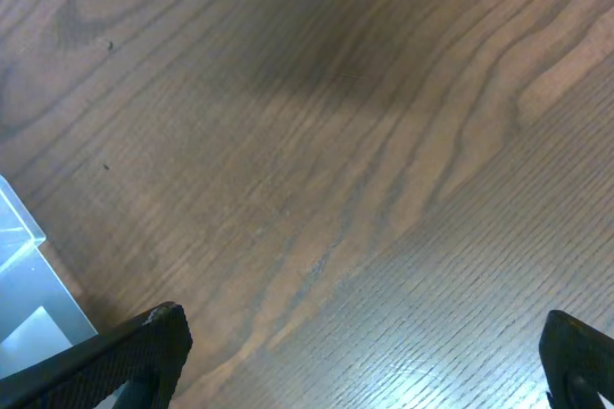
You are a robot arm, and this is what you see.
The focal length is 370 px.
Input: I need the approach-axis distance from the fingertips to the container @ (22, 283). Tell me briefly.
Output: The container @ (22, 283): 153 mm.
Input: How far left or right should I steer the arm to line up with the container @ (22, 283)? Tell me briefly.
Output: Roughly 257 mm left for the container @ (22, 283).
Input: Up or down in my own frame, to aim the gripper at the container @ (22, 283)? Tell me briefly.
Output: Move the gripper down.
